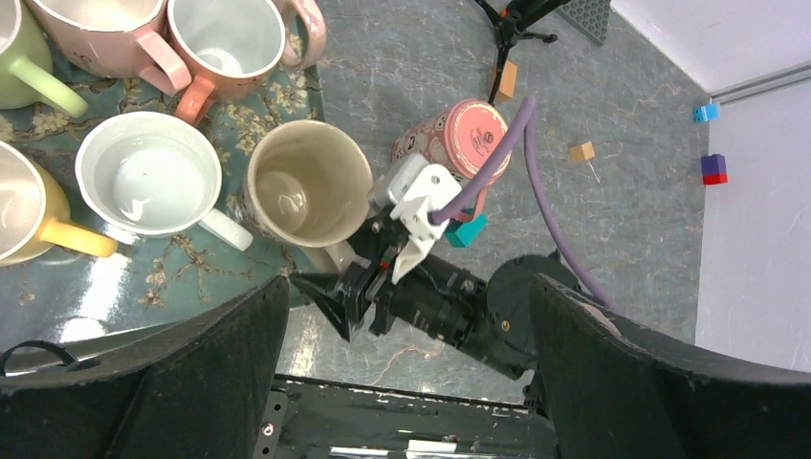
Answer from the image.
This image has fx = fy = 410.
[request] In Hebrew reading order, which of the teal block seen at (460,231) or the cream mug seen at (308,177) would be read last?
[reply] the cream mug
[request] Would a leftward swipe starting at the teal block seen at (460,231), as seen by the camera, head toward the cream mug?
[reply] yes
